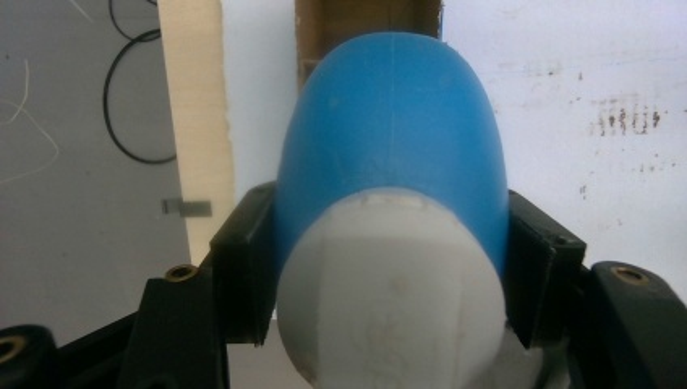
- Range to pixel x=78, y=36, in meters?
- 1.069 meters
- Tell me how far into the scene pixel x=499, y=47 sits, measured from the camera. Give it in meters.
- 0.382 meters
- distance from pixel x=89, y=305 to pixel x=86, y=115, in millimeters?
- 668 millimeters
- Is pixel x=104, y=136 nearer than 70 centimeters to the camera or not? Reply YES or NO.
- NO
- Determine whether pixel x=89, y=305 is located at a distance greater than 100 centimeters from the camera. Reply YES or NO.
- YES
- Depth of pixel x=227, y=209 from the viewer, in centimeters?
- 46.5 centimeters
